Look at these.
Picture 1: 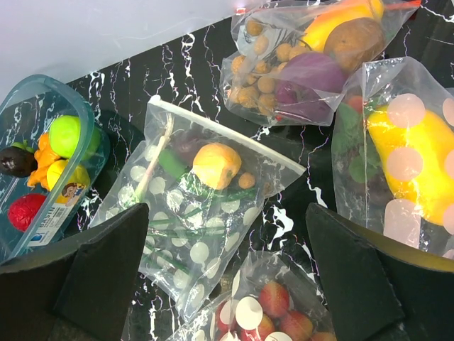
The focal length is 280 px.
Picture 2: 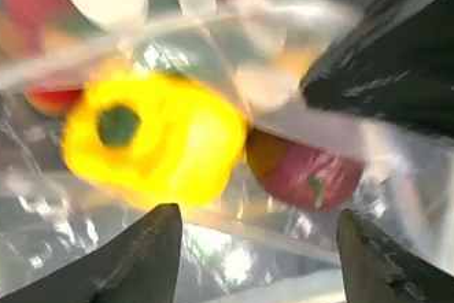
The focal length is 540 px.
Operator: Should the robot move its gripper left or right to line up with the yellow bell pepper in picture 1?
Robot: right
